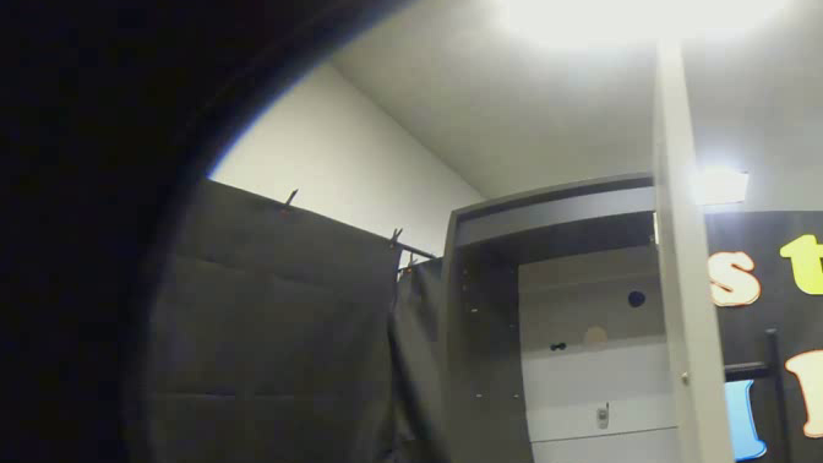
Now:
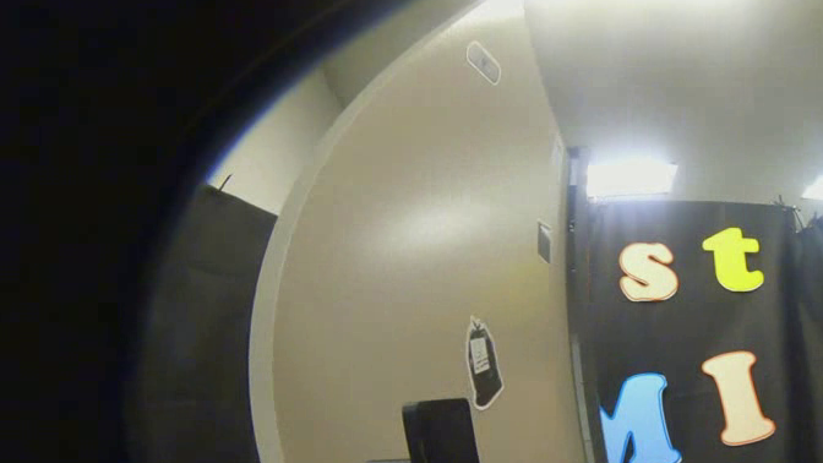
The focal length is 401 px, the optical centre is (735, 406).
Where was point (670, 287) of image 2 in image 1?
[753, 292]
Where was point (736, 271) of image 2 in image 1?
[813, 275]
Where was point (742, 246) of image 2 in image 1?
[817, 252]
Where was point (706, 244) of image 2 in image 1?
[783, 251]
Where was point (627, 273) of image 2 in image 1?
[714, 281]
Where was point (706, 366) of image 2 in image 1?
[789, 364]
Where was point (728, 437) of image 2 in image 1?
[810, 430]
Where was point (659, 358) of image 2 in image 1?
[746, 357]
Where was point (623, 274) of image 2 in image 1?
[711, 282]
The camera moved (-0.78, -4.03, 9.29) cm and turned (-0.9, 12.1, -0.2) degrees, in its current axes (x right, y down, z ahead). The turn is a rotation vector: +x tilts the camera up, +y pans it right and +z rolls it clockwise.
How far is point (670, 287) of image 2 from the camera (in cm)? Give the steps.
Same point in image 1: (753, 292)
Lens distortion: too large to triangulate
Depth by eye ≈ 122.1 cm
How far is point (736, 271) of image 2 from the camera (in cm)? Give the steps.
Same point in image 1: (813, 275)
Lens distortion: too large to triangulate
Depth by eye ≈ 129.6 cm
